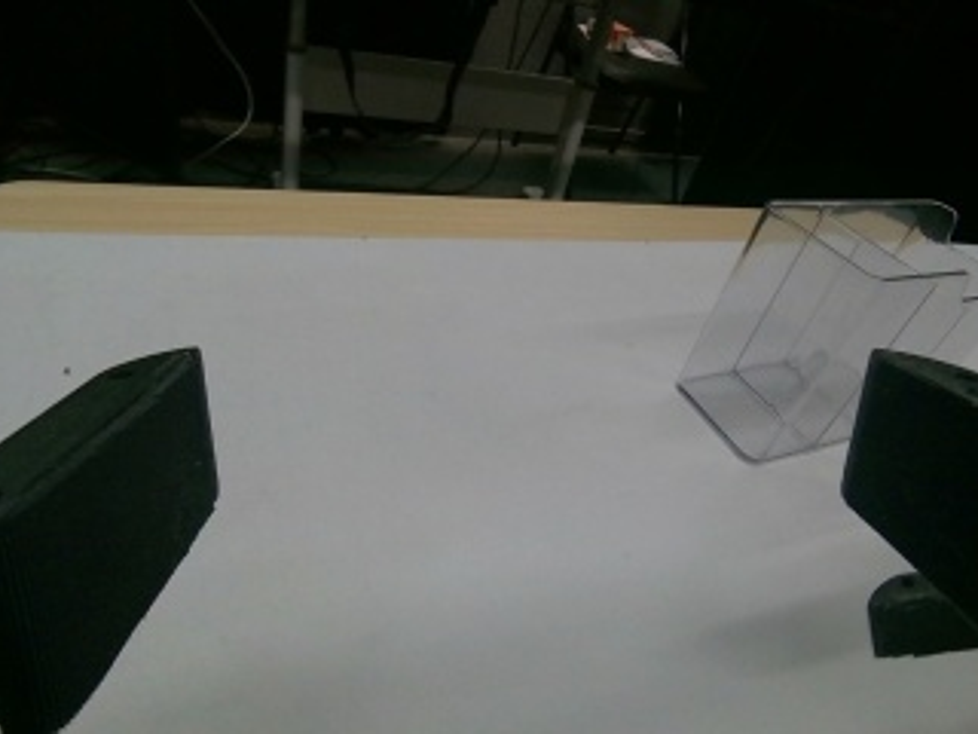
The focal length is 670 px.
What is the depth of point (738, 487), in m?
0.29
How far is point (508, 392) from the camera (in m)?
0.31
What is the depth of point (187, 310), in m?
0.30
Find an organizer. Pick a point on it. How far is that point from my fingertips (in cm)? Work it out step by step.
Where the fingertips would meet: pixel (542, 411), depth ≈ 11.4 cm
Organizer: pixel (817, 328), depth ≈ 26.5 cm
Ahead = object depth − fingertip depth = 26.5 − 11.4 = 15.1 cm
Right of the fingertips ≈ 12.3 cm
Down from the fingertips ≈ -2.3 cm
Straight-line distance = √(ahead² + right² + down²) = √(15.1² + 12.3² + (-2.3)²) = 19.6 cm
